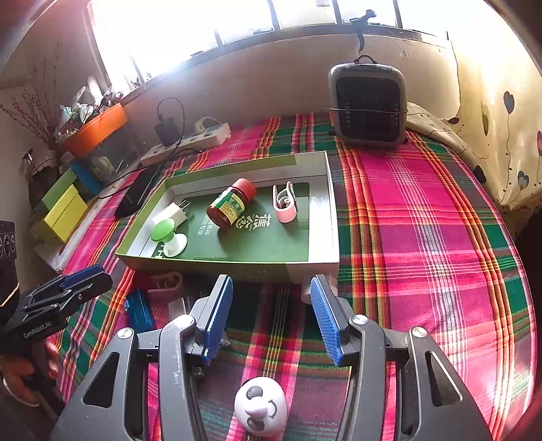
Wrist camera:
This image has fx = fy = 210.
Operator: Which has the larger distance to the camera, the spot at (127,313) or the grey fan at (368,102)?
Robot: the grey fan at (368,102)
Operator: distance from the grey fan at (368,102) to the blue adapter at (139,313)? (in cm)
Robot: 38.5cm
Operator: What's the distance to the blue adapter at (139,313) from the camera position? (in cm)
Robot: 16.7cm
Operator: Distance from camera to the spot at (197,191): does it exceed 20cm? Yes or no?
Robot: yes
Operator: Looking at this photo, would you say the spot at (339,303) is nearer to the camera than the spot at (120,210)? Yes or no?
Robot: yes
Operator: how far is the spot at (339,303) from the spot at (367,178) in real life
(in cm)
Robot: 19.5cm
Operator: depth of the spot at (305,405)
(in cm)
Robot: 10.2cm
Operator: How much distance separates the camera from the spot at (367,178)? (in cm)
Robot: 23.4cm
